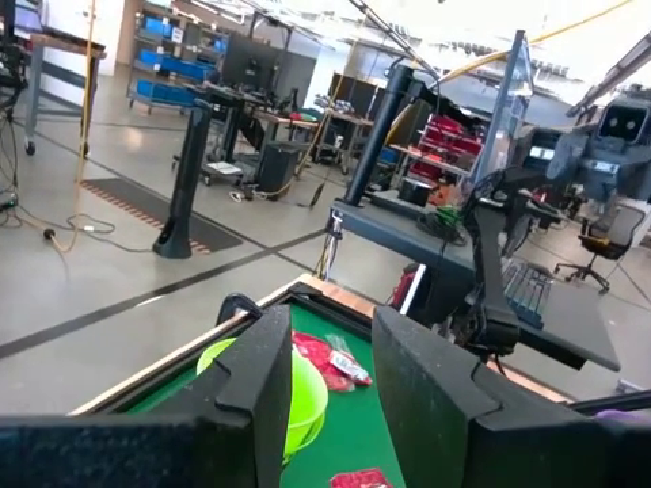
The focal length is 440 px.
[request] From the camera's viewpoint, is point (107, 147) closer in than point (299, 321)?
[reply] No.
[request] Which is more close to camera, point (125, 244) or point (73, 114)?
[reply] point (125, 244)
[request] Point (73, 114) and point (478, 19): distance? Give it in feet.
[reply] 14.5
[request] Give the depth of point (334, 213) relative to the camera. Give it in feet.
[reply] 4.1
[request] Does point (349, 309) fall at a range of less than 6 feet from the camera?
[reply] Yes.
[request] Tell me how far into the scene point (478, 19) sits, measured from the camera. Give it in feet.
[reply] 15.3
[request] Kindly provide the distance between point (334, 213) and point (349, 309). Give it in feet.
[reply] 1.3
[request] What's the straight distance from point (107, 147) over to point (299, 321)? Give it in feet.
[reply] 14.7
